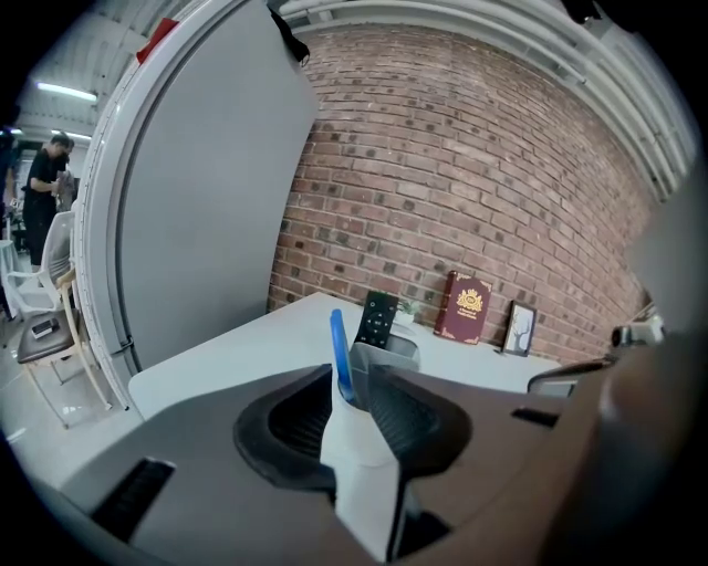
Estimate the distance between the camera and the blue handle at (x=340, y=350). It's 13.3 centimeters away.
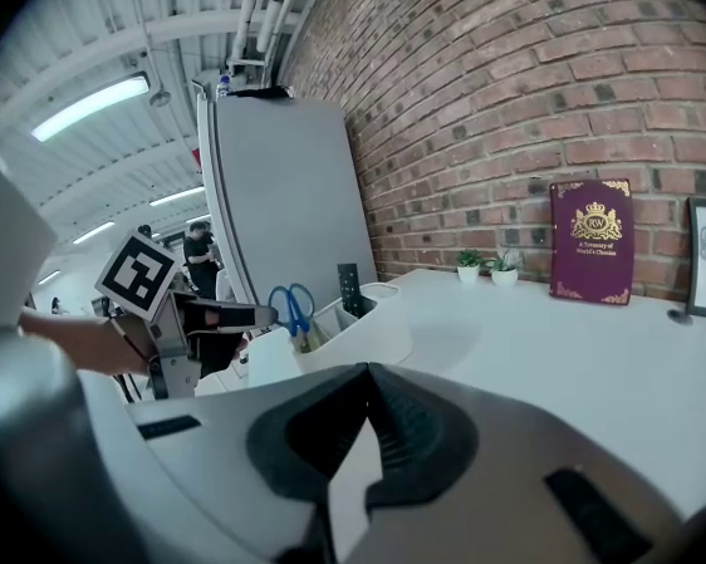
Estimate the distance between the camera and the container at (x=347, y=338). It's 22.9 centimeters away.
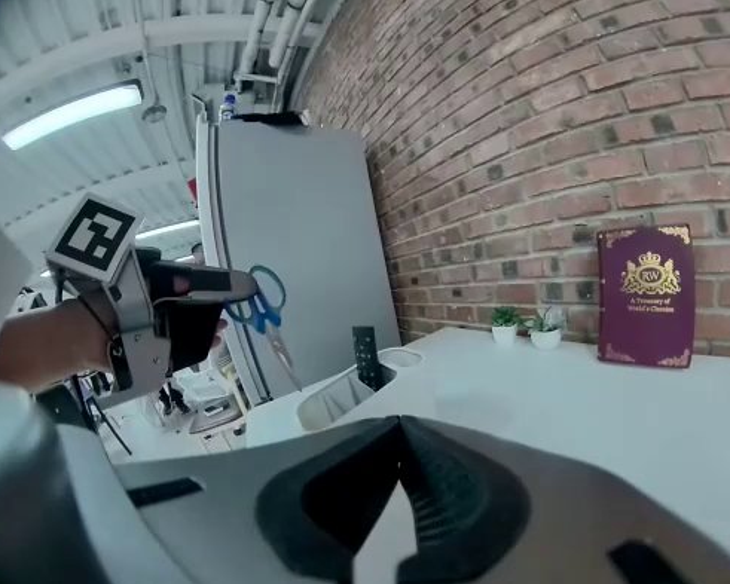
Estimate the distance between the camera and the container at (x=341, y=397). It's 30.2 centimeters away.
